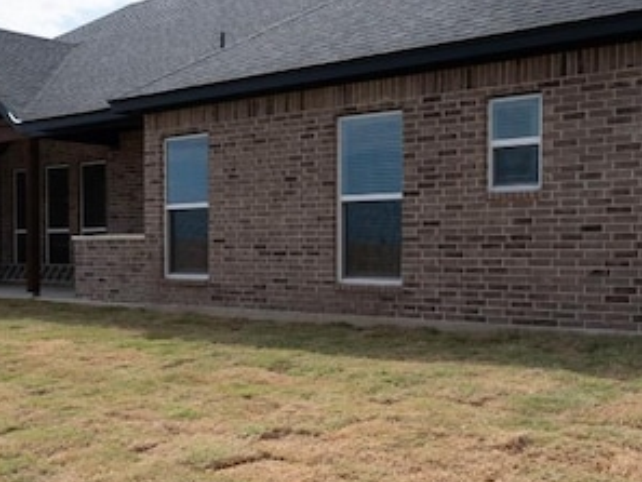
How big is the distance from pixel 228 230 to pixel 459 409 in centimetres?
670

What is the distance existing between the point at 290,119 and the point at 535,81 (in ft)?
10.9

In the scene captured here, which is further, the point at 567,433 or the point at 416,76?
the point at 416,76

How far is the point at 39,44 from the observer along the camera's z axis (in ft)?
62.3

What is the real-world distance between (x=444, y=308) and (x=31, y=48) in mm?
12590

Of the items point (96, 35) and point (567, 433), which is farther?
point (96, 35)

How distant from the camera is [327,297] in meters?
10.7

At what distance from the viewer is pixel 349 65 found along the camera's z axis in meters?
10.0

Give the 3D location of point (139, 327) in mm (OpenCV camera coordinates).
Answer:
(-2213, 1060, 10552)

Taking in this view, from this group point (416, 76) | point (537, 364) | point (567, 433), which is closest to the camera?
point (567, 433)

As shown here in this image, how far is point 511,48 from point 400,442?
520cm

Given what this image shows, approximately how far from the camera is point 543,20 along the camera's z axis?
8.59 meters

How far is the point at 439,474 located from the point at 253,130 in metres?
7.76

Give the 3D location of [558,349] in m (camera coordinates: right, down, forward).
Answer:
(2.11, 0.96, 7.59)

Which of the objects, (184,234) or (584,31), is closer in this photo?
(584,31)

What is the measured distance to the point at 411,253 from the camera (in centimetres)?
986

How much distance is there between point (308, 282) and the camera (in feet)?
35.6

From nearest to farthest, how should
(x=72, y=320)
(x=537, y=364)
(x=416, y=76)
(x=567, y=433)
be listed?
(x=567, y=433), (x=537, y=364), (x=416, y=76), (x=72, y=320)

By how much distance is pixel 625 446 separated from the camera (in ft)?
15.0

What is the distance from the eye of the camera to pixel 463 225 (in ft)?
30.8

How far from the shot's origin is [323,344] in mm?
8546

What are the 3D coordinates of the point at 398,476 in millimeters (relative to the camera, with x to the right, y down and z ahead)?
(388, 1174, 4249)

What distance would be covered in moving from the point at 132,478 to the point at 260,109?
297 inches
